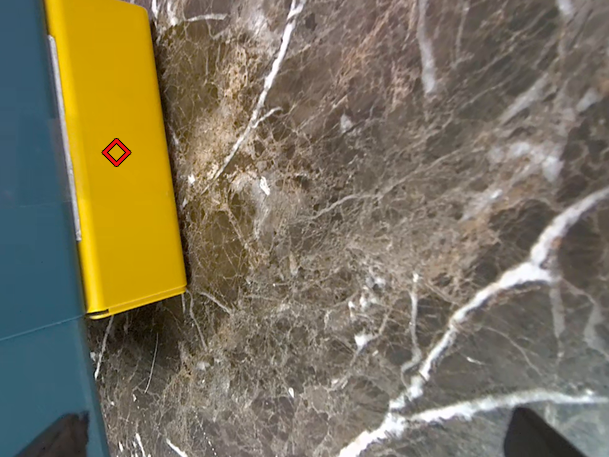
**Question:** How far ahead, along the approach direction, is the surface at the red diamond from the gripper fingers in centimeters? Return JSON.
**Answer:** {"estimate_cm": 19.8}

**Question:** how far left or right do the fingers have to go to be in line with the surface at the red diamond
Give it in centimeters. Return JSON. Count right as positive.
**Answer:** {"right_cm": -11.6}

